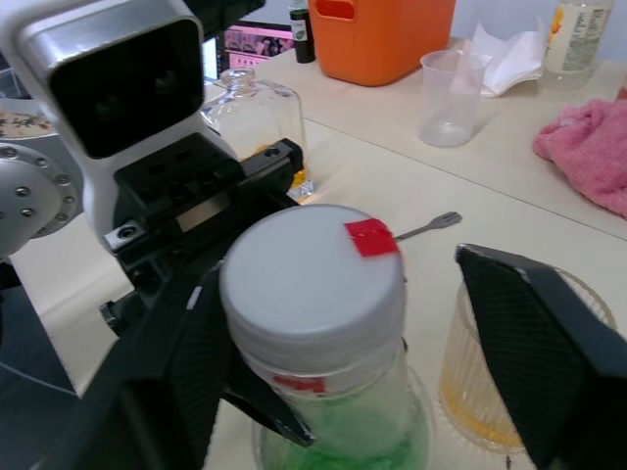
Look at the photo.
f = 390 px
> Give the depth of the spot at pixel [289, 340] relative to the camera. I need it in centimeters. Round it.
7 centimeters.
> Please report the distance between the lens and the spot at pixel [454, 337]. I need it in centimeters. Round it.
20 centimeters.
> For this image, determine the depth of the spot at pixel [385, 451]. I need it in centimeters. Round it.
11 centimeters.
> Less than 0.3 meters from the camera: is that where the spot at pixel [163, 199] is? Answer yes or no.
Yes.
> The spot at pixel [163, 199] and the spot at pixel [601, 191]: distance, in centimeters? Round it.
38 centimeters.
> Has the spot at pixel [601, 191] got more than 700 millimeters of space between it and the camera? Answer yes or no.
No.
